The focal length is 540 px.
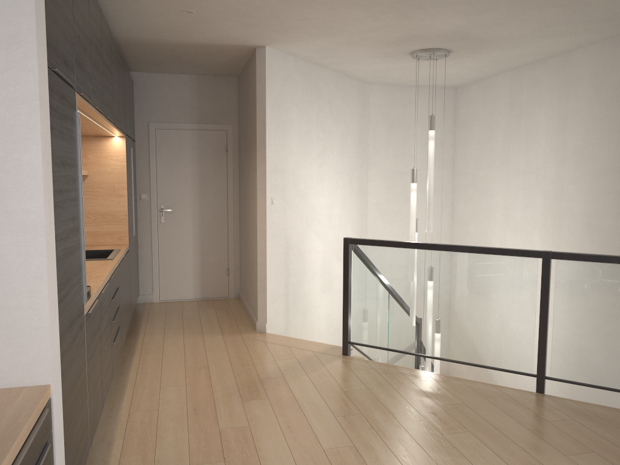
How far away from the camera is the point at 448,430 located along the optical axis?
3.20 metres

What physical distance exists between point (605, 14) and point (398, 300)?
2.62 m

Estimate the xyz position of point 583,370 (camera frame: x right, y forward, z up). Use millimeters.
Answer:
(1845, 3624, -930)

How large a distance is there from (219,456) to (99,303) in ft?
3.69

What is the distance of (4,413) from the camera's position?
1692mm

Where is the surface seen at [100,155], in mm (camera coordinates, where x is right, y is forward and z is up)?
(-1957, 5022, 722)

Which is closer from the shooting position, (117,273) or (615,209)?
(117,273)

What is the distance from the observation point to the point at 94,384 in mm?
2894

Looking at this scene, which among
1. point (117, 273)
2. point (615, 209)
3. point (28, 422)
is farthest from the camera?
point (615, 209)

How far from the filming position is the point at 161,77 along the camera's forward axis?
6.24 metres

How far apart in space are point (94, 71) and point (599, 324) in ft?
11.7

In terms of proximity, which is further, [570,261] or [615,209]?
[615,209]

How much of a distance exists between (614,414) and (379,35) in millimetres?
3333

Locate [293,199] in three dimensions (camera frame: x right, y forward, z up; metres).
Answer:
(-0.17, 5.47, 0.34)

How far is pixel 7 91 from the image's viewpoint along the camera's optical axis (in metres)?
1.81

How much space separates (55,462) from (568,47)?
513 cm

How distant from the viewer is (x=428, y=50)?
5.01 meters

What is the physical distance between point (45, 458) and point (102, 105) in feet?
7.63

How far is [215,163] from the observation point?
648cm

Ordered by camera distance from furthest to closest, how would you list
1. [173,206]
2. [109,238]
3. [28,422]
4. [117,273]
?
[173,206]
[109,238]
[117,273]
[28,422]

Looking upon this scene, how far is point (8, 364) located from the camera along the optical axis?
189 centimetres

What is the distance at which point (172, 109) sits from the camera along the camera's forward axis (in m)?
6.31

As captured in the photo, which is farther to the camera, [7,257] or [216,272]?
[216,272]
